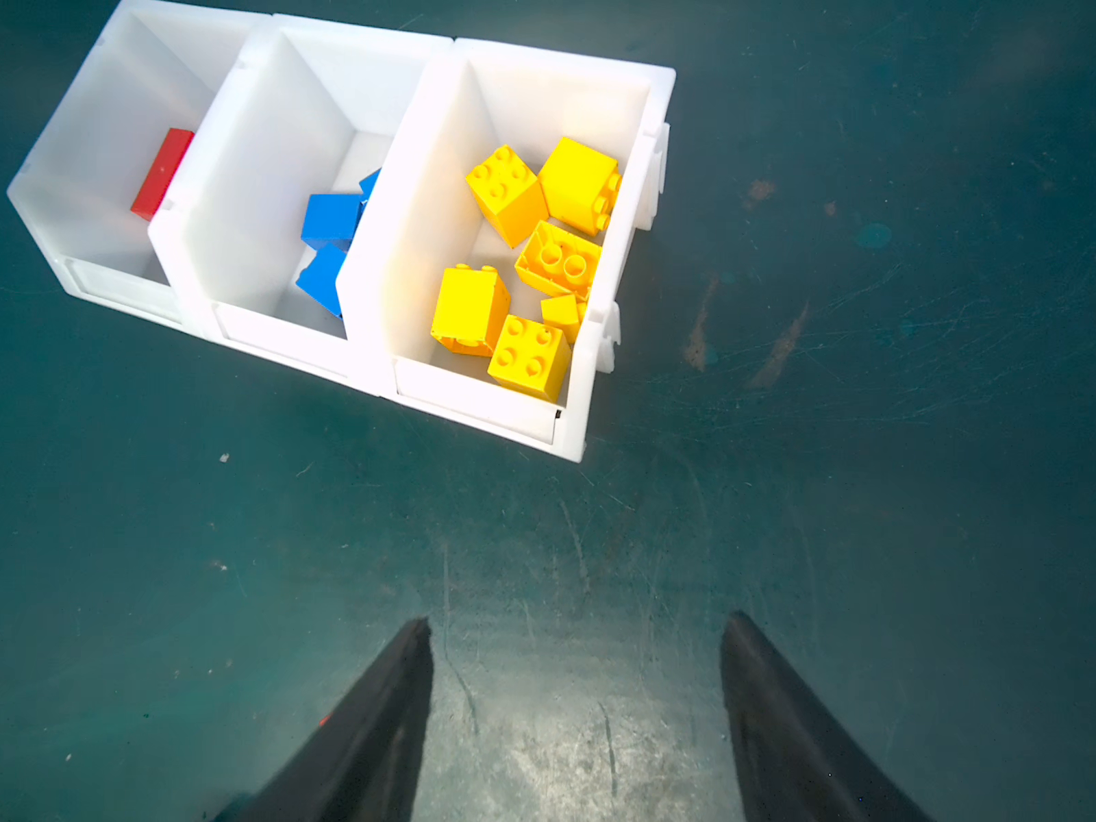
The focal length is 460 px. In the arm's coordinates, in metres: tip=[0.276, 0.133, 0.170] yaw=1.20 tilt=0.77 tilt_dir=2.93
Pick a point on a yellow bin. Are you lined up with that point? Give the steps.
Yellow bin: at (566, 60)
Spot straight below the gripper: (606, 590)
Error right in the image: about -0.013 m
Error up in the image: about 0.250 m
Image right, in the arm's axes = (cos(yaw), sin(yaw)) = (cos(1.20), sin(1.20)) = (0.362, 0.932)
Image up, in the arm's axes = (-sin(yaw), cos(yaw)) = (-0.932, 0.362)
Move = error right * image right + error up * image up = -0.013 * (0.362, 0.932) + 0.250 * (-0.932, 0.362) = (-0.238, 0.078) m
Goal = tip + move = (0.276, 0.133) + (-0.238, 0.078) = (0.038, 0.211) m
Length of the move = sqrt((-0.238)^2 + 0.078^2) = 0.250 m
Lined up (within 0.02 m)? 0.250 >= 0.02, so no
